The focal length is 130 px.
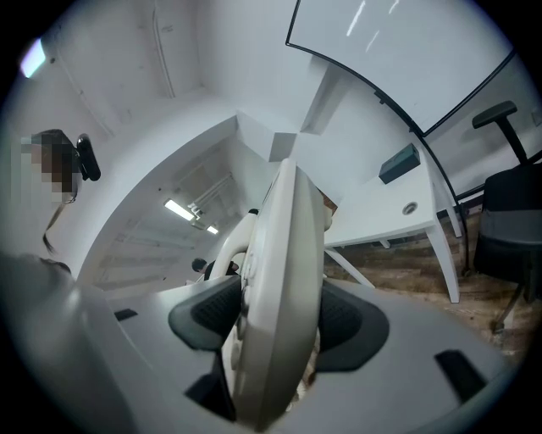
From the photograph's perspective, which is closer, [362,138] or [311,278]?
[311,278]

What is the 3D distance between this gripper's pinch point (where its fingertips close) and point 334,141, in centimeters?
89.6

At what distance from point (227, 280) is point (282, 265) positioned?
0.05 m

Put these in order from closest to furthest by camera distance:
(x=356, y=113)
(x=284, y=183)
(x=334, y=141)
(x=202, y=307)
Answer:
1. (x=202, y=307)
2. (x=284, y=183)
3. (x=356, y=113)
4. (x=334, y=141)

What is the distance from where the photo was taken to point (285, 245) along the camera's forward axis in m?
0.07

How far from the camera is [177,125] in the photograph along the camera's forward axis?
652mm

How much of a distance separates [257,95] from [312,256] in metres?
0.90

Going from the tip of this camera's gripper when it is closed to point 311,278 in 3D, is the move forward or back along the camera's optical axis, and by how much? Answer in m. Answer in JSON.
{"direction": "back", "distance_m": 0.038}

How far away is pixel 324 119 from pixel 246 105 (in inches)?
19.94

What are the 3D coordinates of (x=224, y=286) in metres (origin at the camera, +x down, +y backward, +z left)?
(0.046, -0.073, 0.031)

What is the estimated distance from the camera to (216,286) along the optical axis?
0.07 m

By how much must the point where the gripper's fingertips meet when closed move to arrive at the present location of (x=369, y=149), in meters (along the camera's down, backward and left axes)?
(-0.439, -0.499, -0.585)

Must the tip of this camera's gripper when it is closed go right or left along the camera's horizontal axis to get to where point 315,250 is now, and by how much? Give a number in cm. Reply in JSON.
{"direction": "right", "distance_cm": 3.5}

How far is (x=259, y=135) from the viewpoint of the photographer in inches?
30.91

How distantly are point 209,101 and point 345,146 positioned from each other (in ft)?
3.38

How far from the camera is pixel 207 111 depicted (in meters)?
0.70

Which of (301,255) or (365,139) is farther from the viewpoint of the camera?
(365,139)

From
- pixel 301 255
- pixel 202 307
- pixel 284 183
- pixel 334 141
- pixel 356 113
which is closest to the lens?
pixel 202 307

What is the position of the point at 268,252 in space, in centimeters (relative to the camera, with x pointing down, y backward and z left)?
(2.1, -6.8, 0.2)

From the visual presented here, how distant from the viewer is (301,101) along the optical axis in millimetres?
618

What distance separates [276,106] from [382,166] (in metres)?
0.70

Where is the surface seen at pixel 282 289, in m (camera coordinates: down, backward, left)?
(0.039, -0.060, -0.005)

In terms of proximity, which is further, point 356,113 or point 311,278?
point 356,113

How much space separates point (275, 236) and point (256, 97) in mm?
901

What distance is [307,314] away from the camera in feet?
0.20

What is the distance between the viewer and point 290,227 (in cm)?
7.7

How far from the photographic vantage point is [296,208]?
0.285 ft
